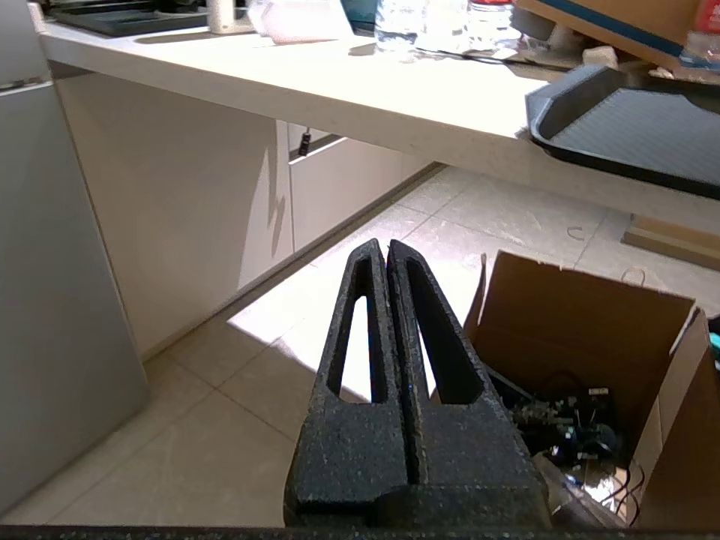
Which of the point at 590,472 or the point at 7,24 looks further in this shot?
the point at 590,472

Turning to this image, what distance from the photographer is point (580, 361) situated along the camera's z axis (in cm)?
112.1

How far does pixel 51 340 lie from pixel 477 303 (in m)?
0.87

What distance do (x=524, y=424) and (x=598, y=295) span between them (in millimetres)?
316

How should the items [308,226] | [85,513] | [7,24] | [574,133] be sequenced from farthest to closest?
[308,226], [85,513], [7,24], [574,133]

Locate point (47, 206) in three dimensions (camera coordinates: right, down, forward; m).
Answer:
(-0.530, -0.108, 0.813)

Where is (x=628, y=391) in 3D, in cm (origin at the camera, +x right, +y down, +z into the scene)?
(59.9, 27.2, 110.2)

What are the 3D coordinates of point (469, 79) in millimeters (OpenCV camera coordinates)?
(134, -233, 603)

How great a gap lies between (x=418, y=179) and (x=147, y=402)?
1543 millimetres

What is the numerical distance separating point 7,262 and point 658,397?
1.27 metres

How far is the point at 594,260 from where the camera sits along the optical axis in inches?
71.39

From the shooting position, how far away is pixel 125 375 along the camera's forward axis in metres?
1.09

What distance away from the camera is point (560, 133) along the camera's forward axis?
438 millimetres

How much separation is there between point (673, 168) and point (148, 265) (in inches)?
42.17

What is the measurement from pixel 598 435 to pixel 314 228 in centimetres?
101.2

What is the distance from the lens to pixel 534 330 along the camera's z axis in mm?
1141

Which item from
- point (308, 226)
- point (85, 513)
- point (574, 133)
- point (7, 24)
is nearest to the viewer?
point (574, 133)

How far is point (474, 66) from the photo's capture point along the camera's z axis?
0.67 m

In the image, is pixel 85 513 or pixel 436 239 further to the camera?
pixel 436 239

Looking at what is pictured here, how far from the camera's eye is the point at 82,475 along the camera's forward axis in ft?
3.48

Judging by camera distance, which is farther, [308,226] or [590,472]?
[308,226]

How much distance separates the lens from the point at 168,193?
3.675 feet

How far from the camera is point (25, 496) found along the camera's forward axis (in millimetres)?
1001
